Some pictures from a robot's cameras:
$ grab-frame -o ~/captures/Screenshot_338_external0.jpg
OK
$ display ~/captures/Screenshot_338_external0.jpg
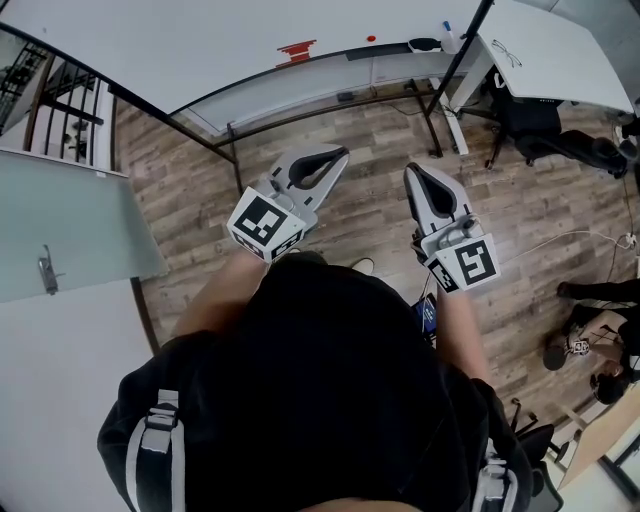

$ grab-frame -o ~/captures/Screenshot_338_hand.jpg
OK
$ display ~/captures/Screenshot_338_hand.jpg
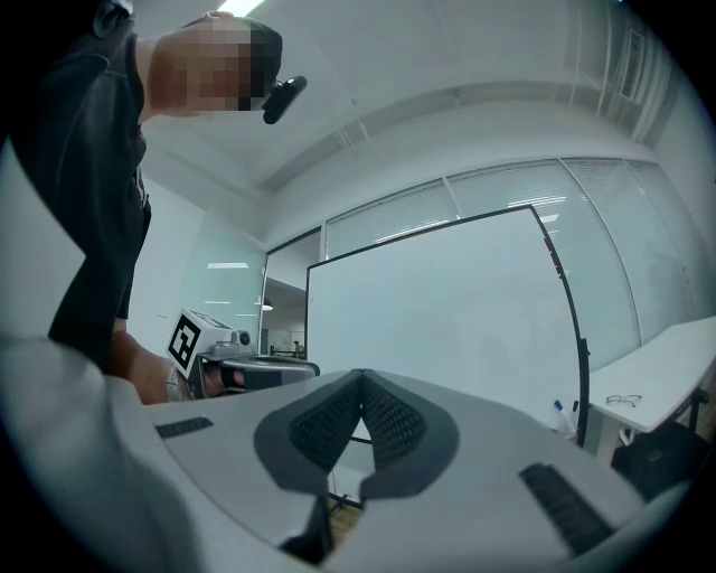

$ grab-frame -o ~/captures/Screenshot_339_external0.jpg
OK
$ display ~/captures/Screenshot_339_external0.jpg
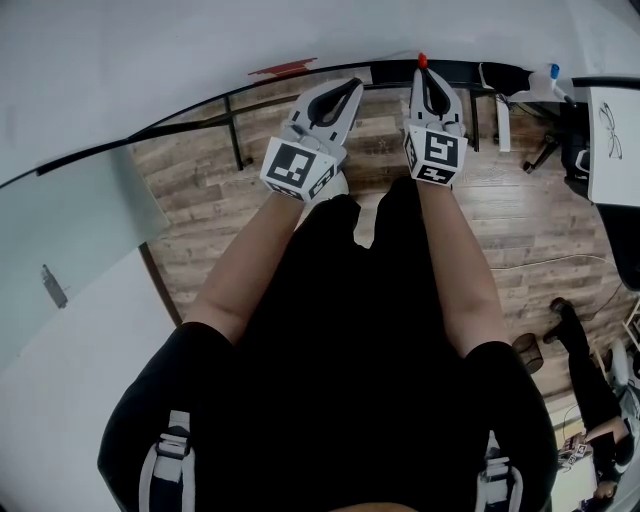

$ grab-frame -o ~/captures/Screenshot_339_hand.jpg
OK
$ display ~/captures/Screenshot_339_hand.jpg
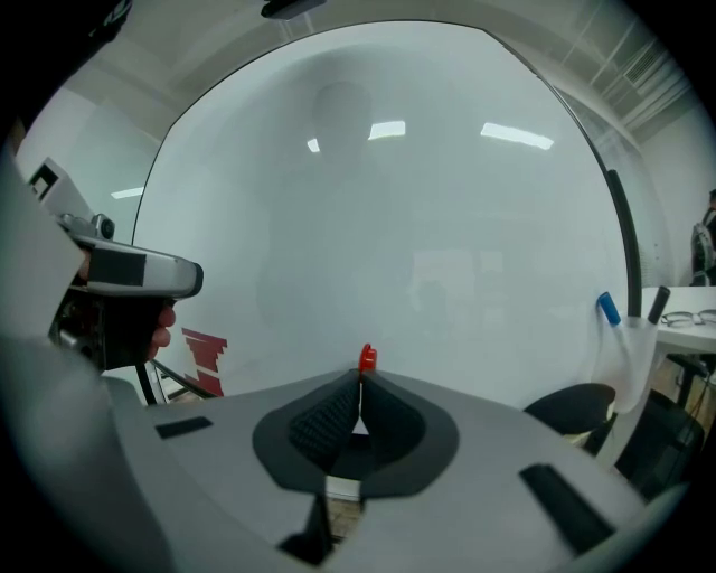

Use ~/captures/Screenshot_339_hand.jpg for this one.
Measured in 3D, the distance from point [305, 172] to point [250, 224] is 10.1 cm.
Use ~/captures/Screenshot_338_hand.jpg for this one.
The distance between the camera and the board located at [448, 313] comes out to 59.8 cm.
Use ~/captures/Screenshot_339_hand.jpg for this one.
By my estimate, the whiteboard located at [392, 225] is 17.2 cm from the camera.
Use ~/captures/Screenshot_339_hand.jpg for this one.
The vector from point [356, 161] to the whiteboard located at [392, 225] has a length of 9.4 cm.
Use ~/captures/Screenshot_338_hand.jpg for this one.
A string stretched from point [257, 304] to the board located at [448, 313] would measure 184.3 cm.
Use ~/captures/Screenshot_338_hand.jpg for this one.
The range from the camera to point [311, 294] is 95.1 cm.
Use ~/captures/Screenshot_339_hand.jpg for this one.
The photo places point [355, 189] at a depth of 17.7 cm.
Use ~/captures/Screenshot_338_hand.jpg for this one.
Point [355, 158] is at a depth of 169.9 cm.
